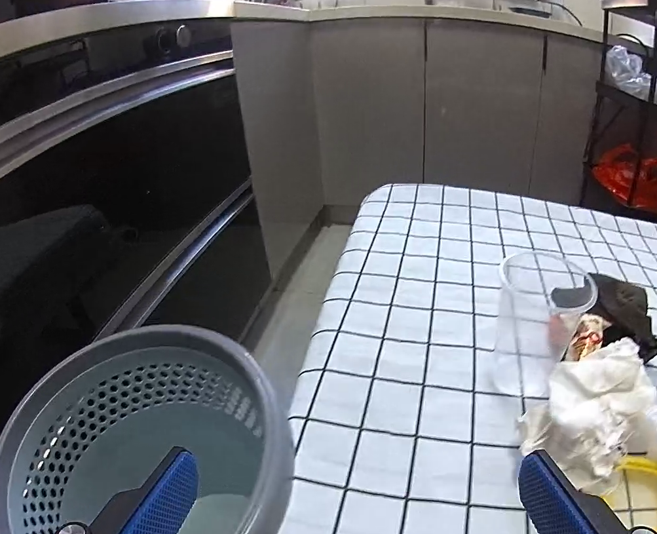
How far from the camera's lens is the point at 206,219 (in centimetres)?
72.8

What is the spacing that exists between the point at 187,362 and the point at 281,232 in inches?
30.36

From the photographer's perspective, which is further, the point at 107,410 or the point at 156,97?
the point at 156,97

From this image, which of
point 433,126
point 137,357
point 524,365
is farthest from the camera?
point 433,126

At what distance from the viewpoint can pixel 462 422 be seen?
25.5cm

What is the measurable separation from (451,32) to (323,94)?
0.450m

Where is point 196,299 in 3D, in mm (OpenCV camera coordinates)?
(-242, 54, 711)

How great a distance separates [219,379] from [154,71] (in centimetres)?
47.7

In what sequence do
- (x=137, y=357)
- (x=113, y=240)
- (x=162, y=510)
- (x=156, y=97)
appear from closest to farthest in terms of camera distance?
1. (x=162, y=510)
2. (x=137, y=357)
3. (x=113, y=240)
4. (x=156, y=97)

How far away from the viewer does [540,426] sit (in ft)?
0.656

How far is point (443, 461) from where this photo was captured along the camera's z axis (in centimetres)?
23.0

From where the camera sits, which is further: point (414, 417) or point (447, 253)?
point (447, 253)

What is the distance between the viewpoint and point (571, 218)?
509 mm

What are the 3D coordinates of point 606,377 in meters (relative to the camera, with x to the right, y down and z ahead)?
(0.182, 0.065, 0.210)

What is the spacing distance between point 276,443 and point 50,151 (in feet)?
1.338

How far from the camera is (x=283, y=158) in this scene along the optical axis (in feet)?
3.476

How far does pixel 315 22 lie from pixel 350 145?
440 mm

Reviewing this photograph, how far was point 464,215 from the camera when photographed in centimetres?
52.4

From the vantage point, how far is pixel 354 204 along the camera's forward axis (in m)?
1.421

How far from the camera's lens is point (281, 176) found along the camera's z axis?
1054 millimetres

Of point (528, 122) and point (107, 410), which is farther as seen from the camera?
point (528, 122)

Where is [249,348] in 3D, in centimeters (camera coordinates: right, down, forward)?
(-19.8, 19.6, 96.5)

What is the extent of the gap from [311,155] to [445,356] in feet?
3.492
